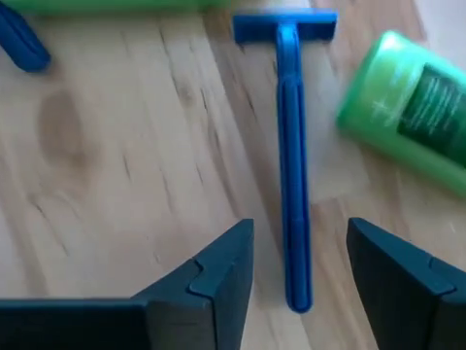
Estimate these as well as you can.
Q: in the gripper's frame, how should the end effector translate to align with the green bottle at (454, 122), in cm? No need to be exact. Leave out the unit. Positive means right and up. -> 5, 4
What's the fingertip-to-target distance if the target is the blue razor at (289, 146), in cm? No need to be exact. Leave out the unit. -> 3
